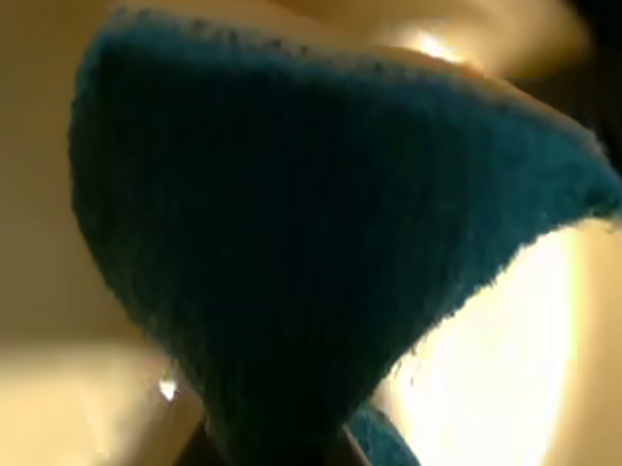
- What's farther from the viewpoint: pixel (x=455, y=439) or the sponge located at (x=305, y=250)?
= pixel (x=455, y=439)
- From the camera, how far is pixel (x=299, y=174)? Report lengths in inches.
= 2.5
- If you measured from the camera, how much farther would pixel (x=420, y=422) be than pixel (x=18, y=57)? Report lengths in inches.
= 1.5
- Between the sponge located at (x=305, y=250) and pixel (x=449, y=385), what's the distance? Report lengths in inches.
= 3.1
